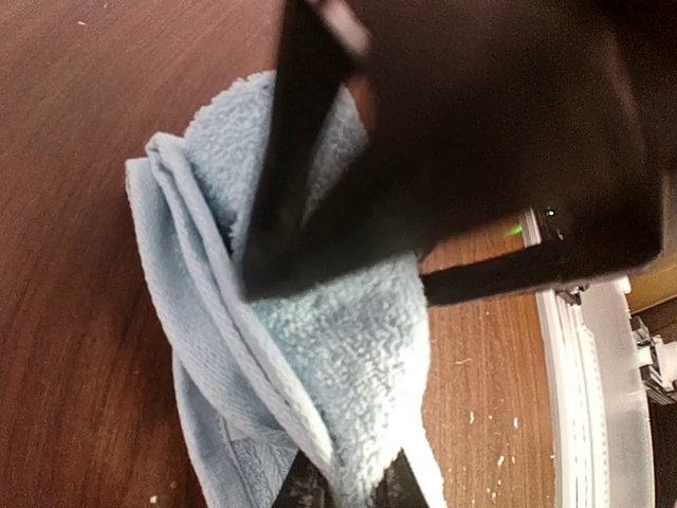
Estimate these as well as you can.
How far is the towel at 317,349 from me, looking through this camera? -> about 7.9cm
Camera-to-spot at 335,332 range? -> about 8.1cm
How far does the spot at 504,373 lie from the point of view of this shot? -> about 21.5cm
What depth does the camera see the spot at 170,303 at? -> about 8.5cm
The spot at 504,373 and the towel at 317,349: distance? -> about 18.4cm
